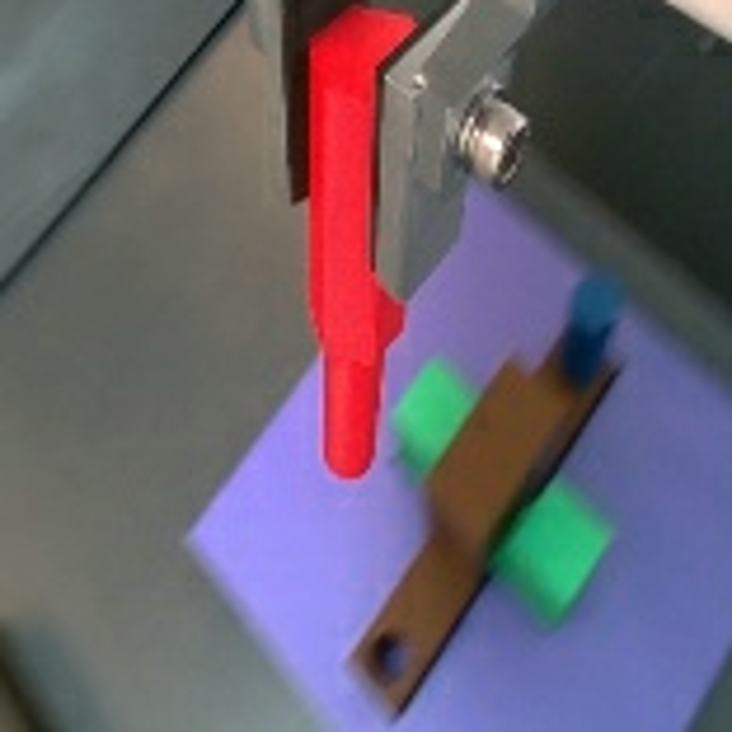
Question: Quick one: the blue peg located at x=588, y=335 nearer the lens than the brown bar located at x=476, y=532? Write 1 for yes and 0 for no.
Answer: 0

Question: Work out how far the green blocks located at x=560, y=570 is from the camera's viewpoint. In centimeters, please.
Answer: Around 31.9 centimeters.

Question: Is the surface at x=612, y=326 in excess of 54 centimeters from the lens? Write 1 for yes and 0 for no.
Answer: 0

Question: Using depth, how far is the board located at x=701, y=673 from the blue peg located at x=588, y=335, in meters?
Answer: approx 0.131 meters

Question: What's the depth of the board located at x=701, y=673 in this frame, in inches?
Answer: The depth is 13.8 inches.

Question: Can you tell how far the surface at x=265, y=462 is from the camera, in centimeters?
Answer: 40.5 centimeters, roughly.

